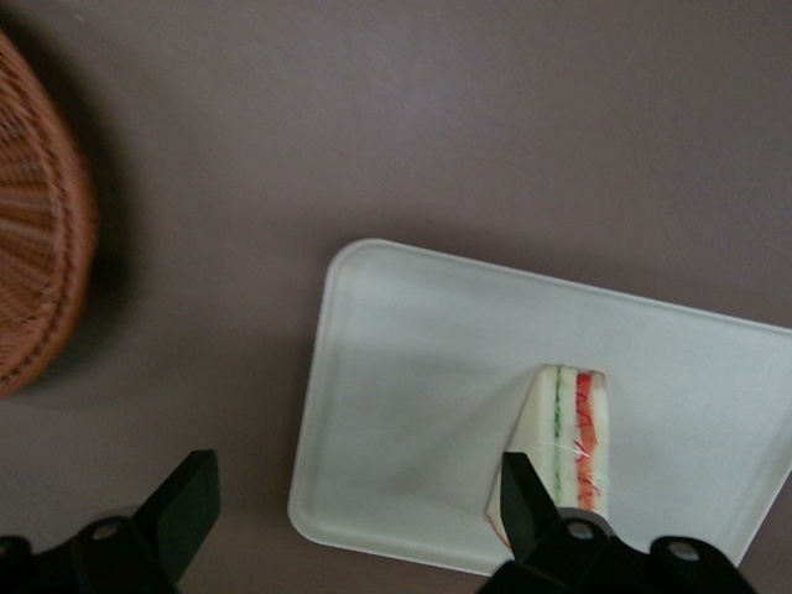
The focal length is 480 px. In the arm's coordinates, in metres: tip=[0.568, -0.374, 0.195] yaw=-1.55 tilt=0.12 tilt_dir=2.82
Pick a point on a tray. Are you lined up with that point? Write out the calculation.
Tray: pixel (422, 373)
Spot straight below the gripper: (391, 303)
Gap right in the picture ≈ 0.023 m
Gap up in the picture ≈ -0.055 m
Picture right, in the arm's axes = (cos(yaw), sin(yaw)) = (cos(-1.55), sin(-1.55)) = (0.021, -1.000)
Picture up, in the arm's axes = (-sin(yaw), cos(yaw)) = (1.000, 0.021)
Move = gap right · picture right + gap up · picture up = 0.023 · (0.021, -1.000) + (-0.055) · (1.000, 0.021) = (-0.055, -0.024) m
Goal = tip + move = (0.568, -0.374) + (-0.055, -0.024) = (0.513, -0.398) m
Distance to move = √((-0.055)² + (-0.024)²) = 0.060 m
Lined up (within 0.02 m)? 0.060 ≥ 0.02, so no
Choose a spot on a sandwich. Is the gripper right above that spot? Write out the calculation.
Sandwich: pixel (573, 428)
Spot straight below the gripper: (391, 303)
Gap right in the picture ≈ 0.126 m
Gap up in the picture ≈ -0.081 m
Picture right, in the arm's axes = (cos(yaw), sin(yaw)) = (cos(-1.55), sin(-1.55)) = (0.021, -1.000)
Picture up, in the arm's axes = (-sin(yaw), cos(yaw)) = (1.000, 0.021)
Move = gap right · picture right + gap up · picture up = 0.126 · (0.021, -1.000) + (-0.081) · (1.000, 0.021) = (-0.078, -0.128) m
Goal = tip + move = (0.568, -0.374) + (-0.078, -0.128) = (0.490, -0.502) m
Distance to move = √((-0.078)² + (-0.128)²) = 0.150 m
Lined up (within 0.02 m)? 0.150 ≥ 0.02, so no
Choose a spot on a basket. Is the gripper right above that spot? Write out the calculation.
Basket: pixel (38, 285)
Spot straight below the gripper: (391, 303)
Gap right in the picture ≈ -0.249 m
Gap up in the picture ≈ 0.017 m
Picture right, in the arm's axes = (cos(yaw), sin(yaw)) = (cos(-1.55), sin(-1.55)) = (0.021, -1.000)
Picture up, in the arm's axes = (-sin(yaw), cos(yaw)) = (1.000, 0.021)
Move = gap right · picture right + gap up · picture up = -0.249 · (0.021, -1.000) + 0.017 · (1.000, 0.021) = (0.012, 0.249) m
Goal = tip + move = (0.568, -0.374) + (0.012, 0.249) = (0.580, -0.125) m
Distance to move = √(0.012² + 0.249²) = 0.249 m
Lined up (within 0.02 m)? 0.249 ≥ 0.02, so no
